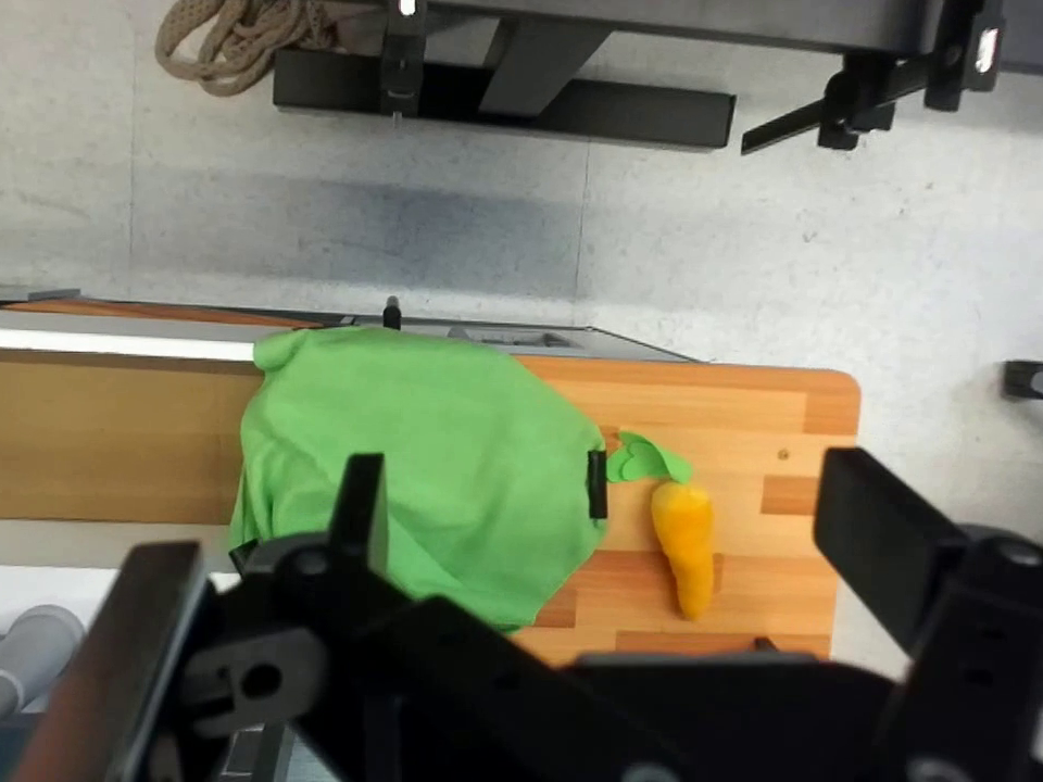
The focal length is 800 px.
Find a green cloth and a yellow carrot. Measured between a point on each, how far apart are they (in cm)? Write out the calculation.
Green cloth: pixel (450, 445), depth: about 55.6 cm
Yellow carrot: pixel (688, 544), depth: about 54.2 cm
Difference across the image: about 17.5 cm
Depth difference = 55.6 - 54.2 = 1.4 cm
Straight-line distance = sqrt(difference across the image^2 + depth difference^2) = sqrt(17.5^2 + 1.4^2) = 17.6 cm
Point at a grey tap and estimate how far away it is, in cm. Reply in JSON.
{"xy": [46, 641], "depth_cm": 54.3}
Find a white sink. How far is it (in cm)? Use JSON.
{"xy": [36, 336], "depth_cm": 54.8}
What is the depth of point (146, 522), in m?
0.654
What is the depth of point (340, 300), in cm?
110.6
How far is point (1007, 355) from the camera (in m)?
1.147
